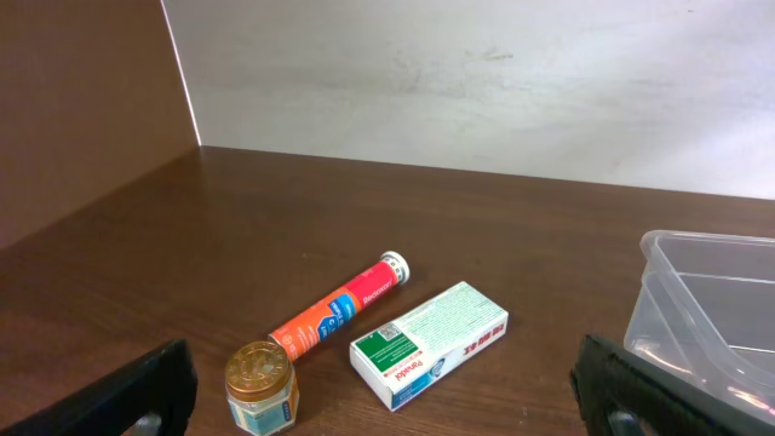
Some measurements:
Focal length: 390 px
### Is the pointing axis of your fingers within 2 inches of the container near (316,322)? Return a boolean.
false

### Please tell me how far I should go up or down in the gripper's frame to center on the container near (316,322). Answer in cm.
It's 13.6 centimeters down in the gripper's frame.

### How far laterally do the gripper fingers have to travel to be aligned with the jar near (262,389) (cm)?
Probably 7.4 centimeters to the left.

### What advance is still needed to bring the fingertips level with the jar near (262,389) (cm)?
Close to 9.1 centimeters.

